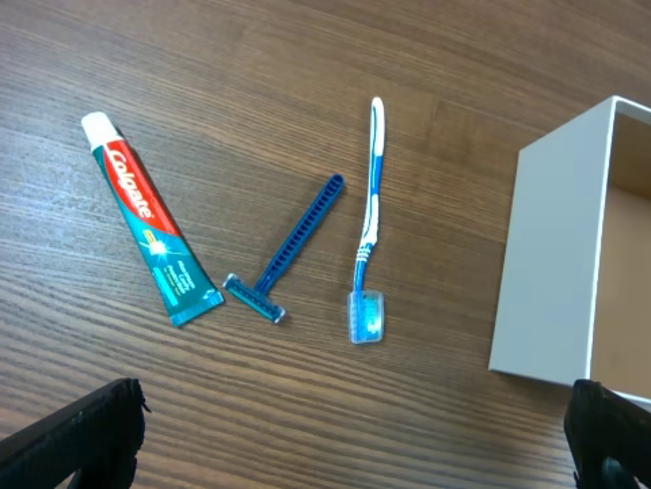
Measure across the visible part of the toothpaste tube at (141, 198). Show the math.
Real size ~ 14.5 cm
Endpoints: (99, 112), (199, 314)
Apparent size = sqrt((199 - 99)**2 + (314 - 112)**2) = 225 px
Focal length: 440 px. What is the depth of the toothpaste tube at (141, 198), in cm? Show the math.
Distance from the camera = focal length * real size / apparent size = 440 * 14.5 / 225 = 28.4 cm
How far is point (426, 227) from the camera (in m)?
0.343
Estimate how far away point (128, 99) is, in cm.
30.2
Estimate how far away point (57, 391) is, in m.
0.264
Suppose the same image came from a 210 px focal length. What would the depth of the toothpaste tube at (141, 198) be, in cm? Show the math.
Distance from the camera = focal length * real size / apparent size = 210 * 14.5 / 225 = 13.5 cm
